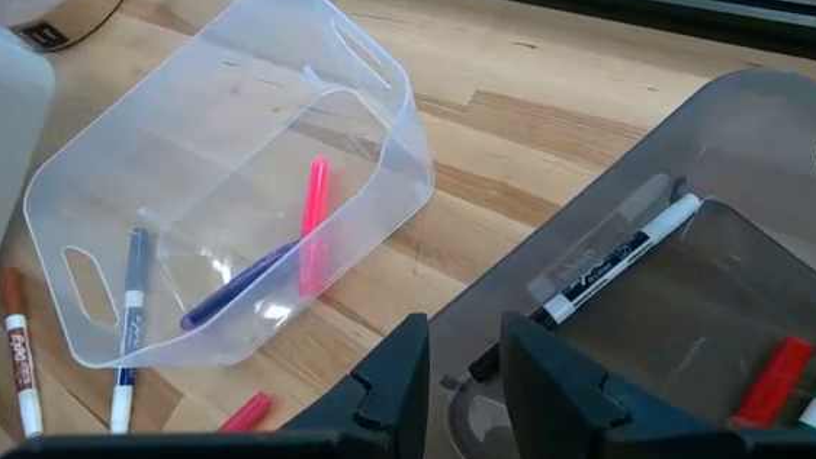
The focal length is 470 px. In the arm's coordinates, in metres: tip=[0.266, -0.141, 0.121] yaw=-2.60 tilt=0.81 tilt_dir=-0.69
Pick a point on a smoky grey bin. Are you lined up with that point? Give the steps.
Smoky grey bin: at (765, 119)
Where the gripper would land, going straight down: (535, 387)
Offset right in the image ≈ 0.100 m
Offset up in the image ≈ 0.088 m
Image right, in the arm's axes = (cos(yaw), sin(yaw)) = (cos(-2.60), sin(-2.60)) = (-0.857, -0.516)
Image up, in the arm's axes = (-sin(yaw), cos(yaw)) = (0.516, -0.857)
Move = offset right * image right + offset up * image up = 0.100 * (-0.857, -0.516) + 0.088 * (0.516, -0.857) = (-0.040, -0.127) m
New position = tip + move = (0.266, -0.141) + (-0.040, -0.127) = (0.226, -0.268) m
Distance to move = sqrt((-0.040)^2 + (-0.127)^2) = 0.133 m
Lined up (within 0.02 m)? 0.133 >= 0.02, so no
